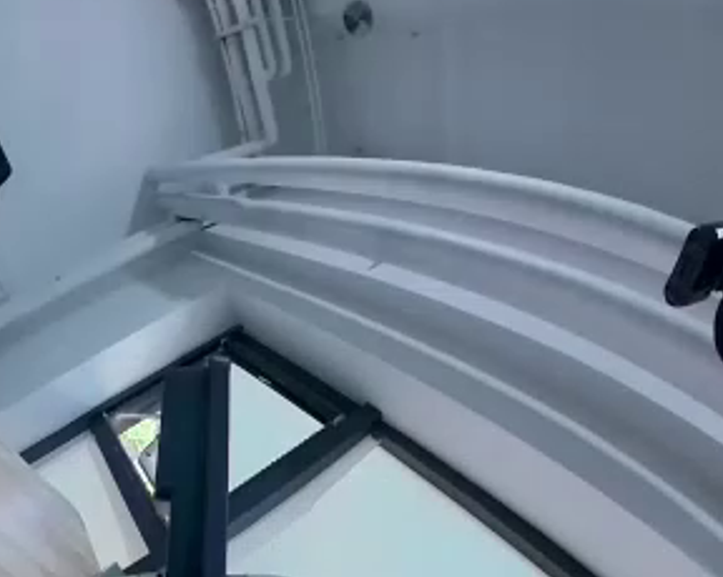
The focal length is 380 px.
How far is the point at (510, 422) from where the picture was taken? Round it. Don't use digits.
Four feet.
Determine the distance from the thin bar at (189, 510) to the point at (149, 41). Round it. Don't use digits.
Ten feet.
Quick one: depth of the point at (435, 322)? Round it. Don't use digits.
Five feet.
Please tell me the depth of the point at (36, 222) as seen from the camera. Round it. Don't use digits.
Six feet.
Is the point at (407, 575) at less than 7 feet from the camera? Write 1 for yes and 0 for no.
1
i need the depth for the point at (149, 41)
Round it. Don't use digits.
Seven feet.
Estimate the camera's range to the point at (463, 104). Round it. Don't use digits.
Seven feet.
